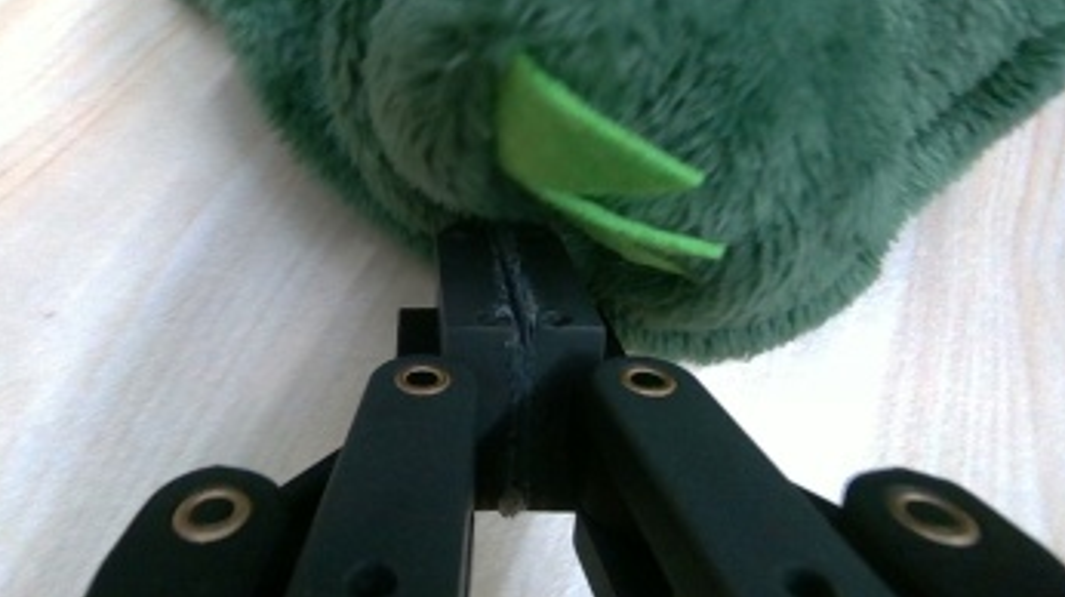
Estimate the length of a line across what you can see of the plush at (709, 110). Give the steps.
Actual size ~ 12.2 cm
Opposite edges: (266, 110), (1032, 110)
Size in the image = 1032 - 266 = 766 px
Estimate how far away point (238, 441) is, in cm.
10.6
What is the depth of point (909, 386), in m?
0.12
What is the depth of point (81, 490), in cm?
10.0
